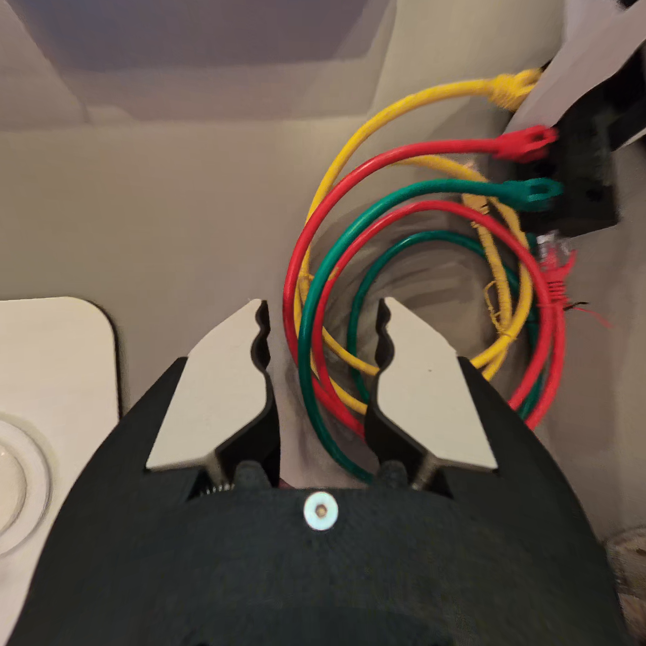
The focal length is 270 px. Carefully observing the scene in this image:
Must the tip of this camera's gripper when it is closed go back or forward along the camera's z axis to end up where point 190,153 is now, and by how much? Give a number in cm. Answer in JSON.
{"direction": "forward", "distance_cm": 3.5}

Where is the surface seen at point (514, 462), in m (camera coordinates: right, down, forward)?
(0.043, 0.031, 0.060)

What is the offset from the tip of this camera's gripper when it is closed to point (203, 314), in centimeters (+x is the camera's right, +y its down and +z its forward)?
(-7.9, 0.5, 3.5)

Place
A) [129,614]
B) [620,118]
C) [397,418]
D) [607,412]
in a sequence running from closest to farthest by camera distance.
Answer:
[129,614] → [397,418] → [620,118] → [607,412]

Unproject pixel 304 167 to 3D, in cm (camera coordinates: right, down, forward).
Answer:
(-1.2, -10.3, 17.9)

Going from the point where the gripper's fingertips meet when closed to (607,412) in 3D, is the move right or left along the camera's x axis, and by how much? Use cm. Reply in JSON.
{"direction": "right", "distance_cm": 19.1}

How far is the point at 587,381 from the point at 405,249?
0.497 ft

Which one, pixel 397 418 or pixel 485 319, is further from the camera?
pixel 485 319

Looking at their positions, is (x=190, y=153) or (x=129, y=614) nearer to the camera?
(x=129, y=614)

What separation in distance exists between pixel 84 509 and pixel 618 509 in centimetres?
29.1

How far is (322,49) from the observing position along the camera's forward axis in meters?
0.18

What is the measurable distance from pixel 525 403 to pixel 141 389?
246 millimetres

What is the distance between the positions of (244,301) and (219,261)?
31 millimetres

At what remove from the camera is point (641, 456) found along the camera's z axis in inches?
7.19

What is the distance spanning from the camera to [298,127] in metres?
0.18

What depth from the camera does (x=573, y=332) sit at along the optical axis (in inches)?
7.19

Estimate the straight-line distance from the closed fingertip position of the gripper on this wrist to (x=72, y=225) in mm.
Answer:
174

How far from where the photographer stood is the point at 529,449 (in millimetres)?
63

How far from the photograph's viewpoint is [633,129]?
15.0 centimetres

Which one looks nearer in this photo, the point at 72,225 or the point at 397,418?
the point at 397,418

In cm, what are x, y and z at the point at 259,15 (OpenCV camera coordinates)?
(-4.2, -20.2, 17.8)

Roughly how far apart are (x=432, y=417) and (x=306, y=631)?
0.05 meters

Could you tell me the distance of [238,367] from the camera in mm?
86

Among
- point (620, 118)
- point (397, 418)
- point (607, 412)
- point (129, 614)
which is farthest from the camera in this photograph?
point (607, 412)

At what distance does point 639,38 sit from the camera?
0.11 m

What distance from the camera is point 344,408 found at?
0.16m

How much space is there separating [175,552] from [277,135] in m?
0.21
